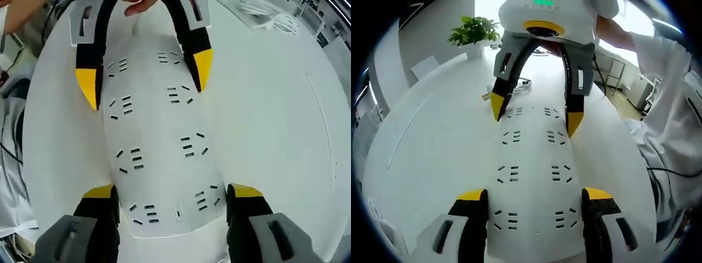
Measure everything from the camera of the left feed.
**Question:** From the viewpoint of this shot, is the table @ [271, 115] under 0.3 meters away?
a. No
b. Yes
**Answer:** b

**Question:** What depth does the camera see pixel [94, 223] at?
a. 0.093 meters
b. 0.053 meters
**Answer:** b

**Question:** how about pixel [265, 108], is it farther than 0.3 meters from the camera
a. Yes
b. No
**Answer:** b

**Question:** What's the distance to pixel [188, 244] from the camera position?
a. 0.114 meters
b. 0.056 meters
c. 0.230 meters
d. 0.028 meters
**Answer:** a

